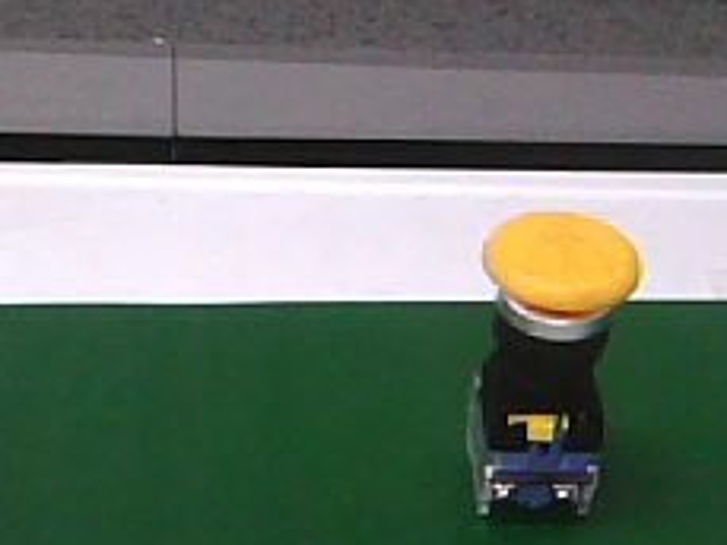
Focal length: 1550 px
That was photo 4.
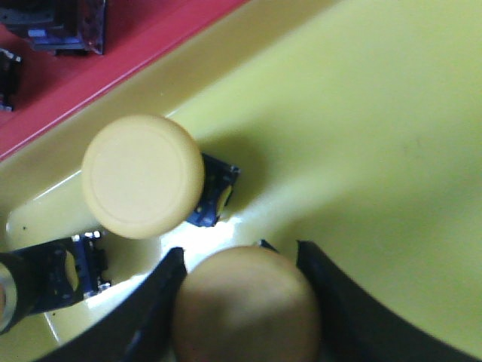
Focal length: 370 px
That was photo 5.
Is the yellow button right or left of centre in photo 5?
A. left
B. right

A. left

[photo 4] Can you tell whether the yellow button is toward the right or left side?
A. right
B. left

A. right

